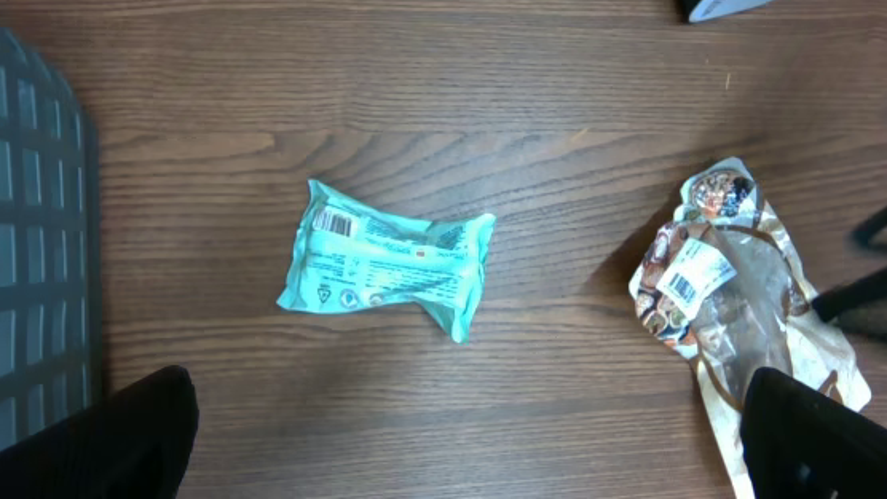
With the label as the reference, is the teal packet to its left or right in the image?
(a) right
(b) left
b
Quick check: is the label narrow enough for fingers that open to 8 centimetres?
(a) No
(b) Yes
b
